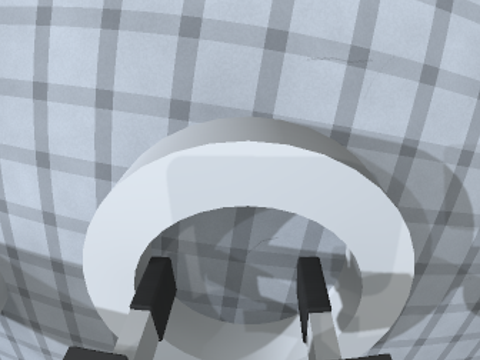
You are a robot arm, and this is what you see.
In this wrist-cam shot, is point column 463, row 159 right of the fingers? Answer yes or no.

Yes.

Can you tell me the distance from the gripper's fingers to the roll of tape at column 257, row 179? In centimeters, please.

Distance is 4.0 cm.

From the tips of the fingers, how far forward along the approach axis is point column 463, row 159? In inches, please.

Around 0.7 in forward.

